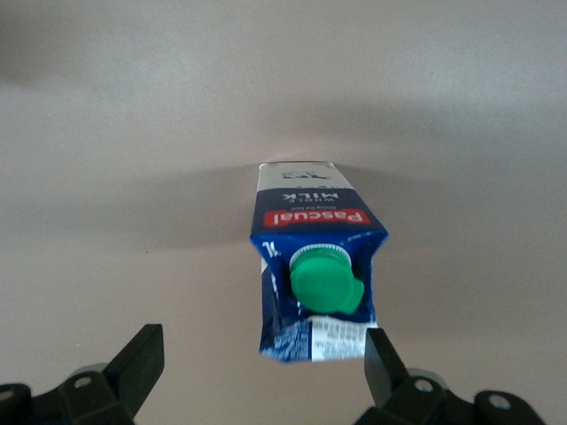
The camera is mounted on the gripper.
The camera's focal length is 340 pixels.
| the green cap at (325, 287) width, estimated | 0.033 m |
